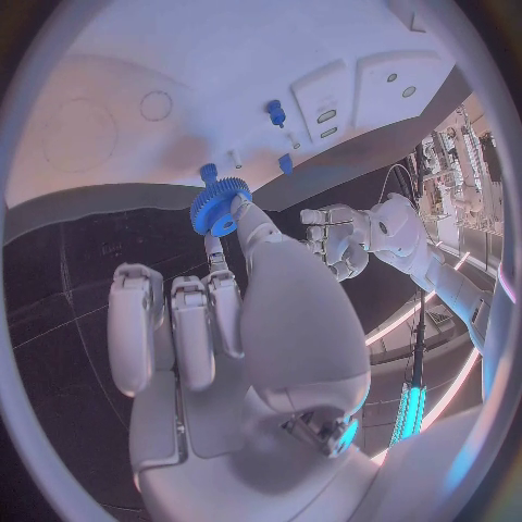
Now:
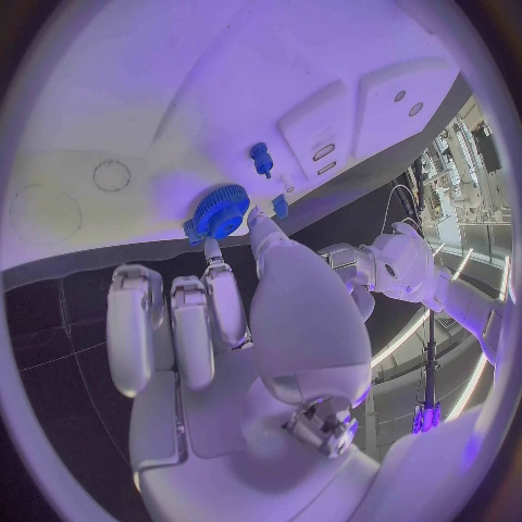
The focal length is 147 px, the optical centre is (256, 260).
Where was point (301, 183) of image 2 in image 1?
[306, 144]
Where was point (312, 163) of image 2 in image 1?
[316, 125]
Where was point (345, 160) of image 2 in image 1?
[345, 128]
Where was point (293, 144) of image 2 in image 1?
[301, 104]
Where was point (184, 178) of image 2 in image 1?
[211, 120]
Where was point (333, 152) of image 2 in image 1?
[334, 118]
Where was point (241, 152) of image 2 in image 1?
[260, 106]
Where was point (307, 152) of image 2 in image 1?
[312, 114]
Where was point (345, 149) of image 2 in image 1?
[345, 117]
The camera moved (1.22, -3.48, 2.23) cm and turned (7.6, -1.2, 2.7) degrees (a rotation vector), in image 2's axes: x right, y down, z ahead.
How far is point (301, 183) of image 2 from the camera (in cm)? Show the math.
Match in image 1: (306, 144)
Lens distortion: too large to triangulate
Estimated depth ≈ 19.2 cm
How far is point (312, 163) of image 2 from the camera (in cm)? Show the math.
Match in image 1: (316, 125)
Lens distortion: too large to triangulate
Estimated depth ≈ 13.5 cm
